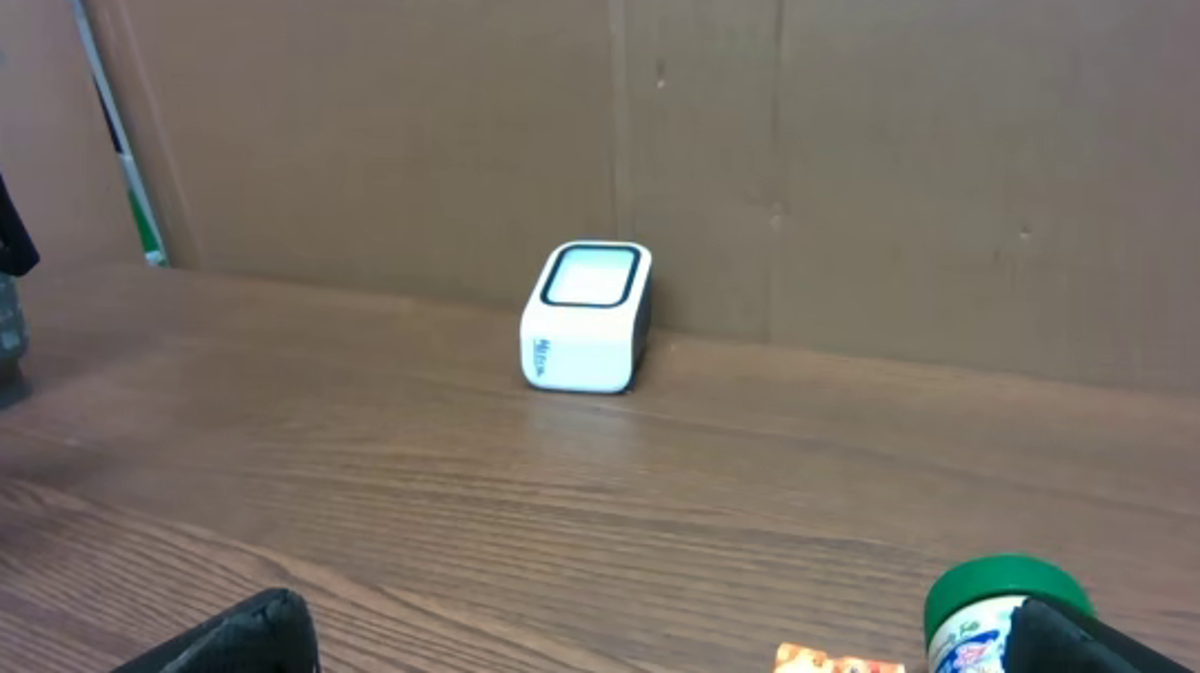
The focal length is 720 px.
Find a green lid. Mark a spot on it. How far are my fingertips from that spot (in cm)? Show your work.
Where the fingertips would meet: at (662, 628), depth ≈ 9.5 cm
Green lid: at (994, 576), depth ≈ 27.9 cm
Ahead = object depth - fingertip depth = 27.9 - 9.5 = 18.4 cm
Right of the fingertips ≈ 12.8 cm
Down from the fingertips ≈ 4.8 cm
Total distance = √(ahead² + right² + down²) = √(18.4² + 12.8² + 4.8²) = 22.9 cm
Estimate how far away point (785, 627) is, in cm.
34.0
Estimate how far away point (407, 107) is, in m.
0.706
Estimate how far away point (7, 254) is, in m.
0.350
